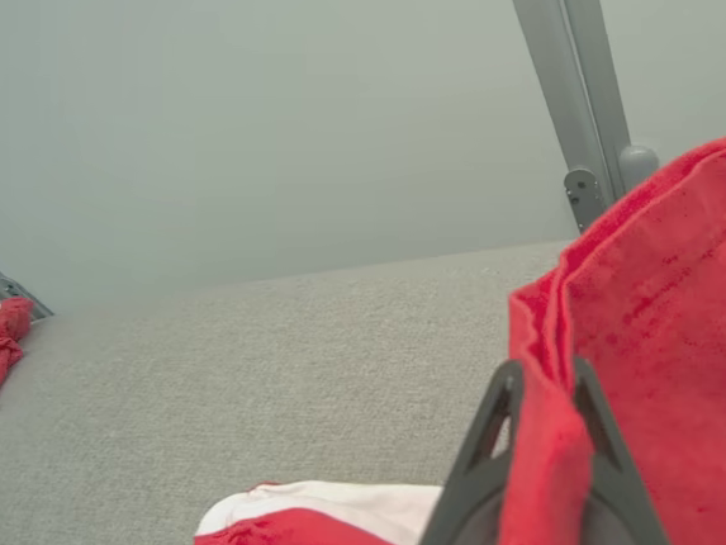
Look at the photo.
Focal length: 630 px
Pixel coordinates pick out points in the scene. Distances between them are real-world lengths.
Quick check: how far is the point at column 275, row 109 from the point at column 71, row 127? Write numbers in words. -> twelve inches
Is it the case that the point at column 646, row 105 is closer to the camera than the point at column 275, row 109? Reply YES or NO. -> YES
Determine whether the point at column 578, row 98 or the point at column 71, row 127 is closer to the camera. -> the point at column 578, row 98
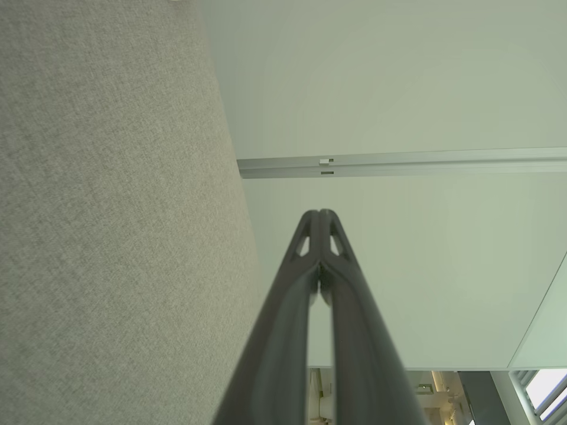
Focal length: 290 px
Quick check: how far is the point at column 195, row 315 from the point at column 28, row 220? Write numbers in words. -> seven inches
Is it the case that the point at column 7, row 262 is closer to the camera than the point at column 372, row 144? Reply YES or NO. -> YES
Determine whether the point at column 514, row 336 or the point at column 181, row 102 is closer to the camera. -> the point at column 181, row 102
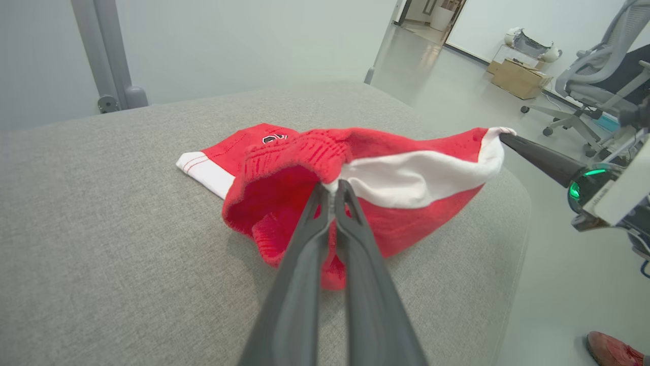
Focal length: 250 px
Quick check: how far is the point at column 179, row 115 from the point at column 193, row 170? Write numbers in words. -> five inches
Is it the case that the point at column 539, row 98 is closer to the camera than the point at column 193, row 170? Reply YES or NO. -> NO
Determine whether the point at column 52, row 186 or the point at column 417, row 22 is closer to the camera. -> the point at column 52, row 186
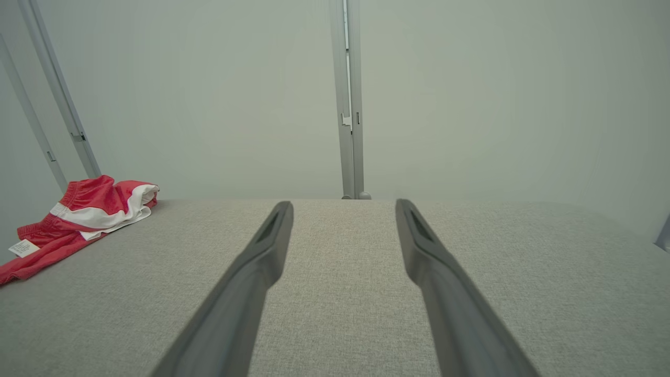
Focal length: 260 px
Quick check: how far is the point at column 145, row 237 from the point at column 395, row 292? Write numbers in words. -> seventeen inches
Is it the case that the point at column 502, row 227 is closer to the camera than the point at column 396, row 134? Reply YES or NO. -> YES
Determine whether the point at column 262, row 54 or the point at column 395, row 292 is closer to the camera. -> the point at column 395, row 292
